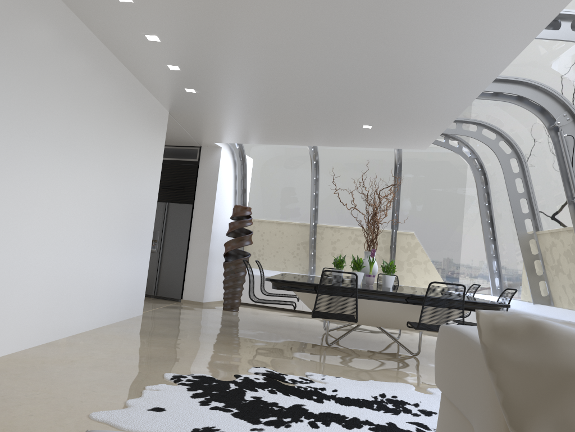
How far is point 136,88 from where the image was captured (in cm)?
593

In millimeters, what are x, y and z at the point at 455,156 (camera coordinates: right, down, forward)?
(2908, -1028, 8638)

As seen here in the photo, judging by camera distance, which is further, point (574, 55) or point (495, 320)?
point (574, 55)

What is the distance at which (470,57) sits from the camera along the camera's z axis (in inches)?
172

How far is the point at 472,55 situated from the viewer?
4.34 metres

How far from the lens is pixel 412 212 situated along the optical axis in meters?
9.17

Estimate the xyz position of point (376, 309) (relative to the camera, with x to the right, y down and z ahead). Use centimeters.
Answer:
(97, 102, 545)

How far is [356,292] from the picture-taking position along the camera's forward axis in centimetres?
471

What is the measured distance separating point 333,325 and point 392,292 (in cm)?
324

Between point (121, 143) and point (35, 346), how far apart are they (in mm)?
2403

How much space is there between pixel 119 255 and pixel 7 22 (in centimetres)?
303

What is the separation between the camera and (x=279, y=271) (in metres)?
9.90

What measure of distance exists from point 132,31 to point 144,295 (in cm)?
368

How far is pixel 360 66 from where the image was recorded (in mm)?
4843

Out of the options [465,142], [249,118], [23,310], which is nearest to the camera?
[23,310]

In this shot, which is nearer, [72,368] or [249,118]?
[72,368]

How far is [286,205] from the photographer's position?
32.5ft

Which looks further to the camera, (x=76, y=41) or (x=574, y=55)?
(x=574, y=55)

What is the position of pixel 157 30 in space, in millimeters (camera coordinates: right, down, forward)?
(-1179, -1683, 4516)

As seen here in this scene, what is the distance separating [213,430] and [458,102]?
439 centimetres

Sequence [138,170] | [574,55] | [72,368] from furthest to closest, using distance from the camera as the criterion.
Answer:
[138,170] → [574,55] → [72,368]

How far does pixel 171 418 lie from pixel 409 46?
346cm

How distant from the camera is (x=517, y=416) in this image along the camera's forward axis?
655 mm
